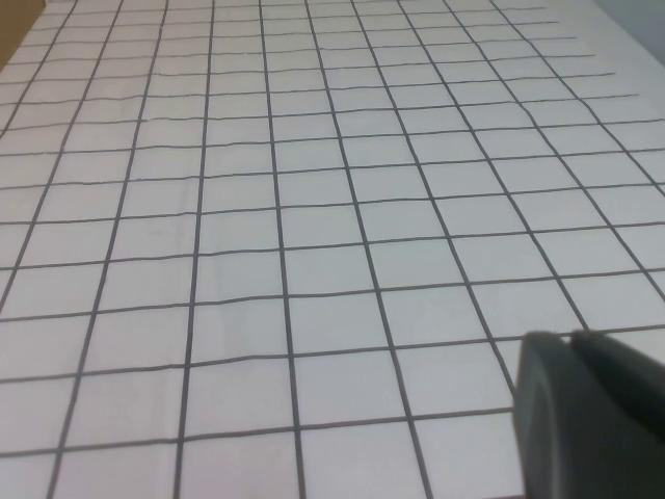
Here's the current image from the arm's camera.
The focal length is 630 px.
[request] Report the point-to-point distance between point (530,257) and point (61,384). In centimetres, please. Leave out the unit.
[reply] 24.3
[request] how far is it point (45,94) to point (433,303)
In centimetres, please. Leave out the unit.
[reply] 36.5
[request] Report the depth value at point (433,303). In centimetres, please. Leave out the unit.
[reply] 31.6
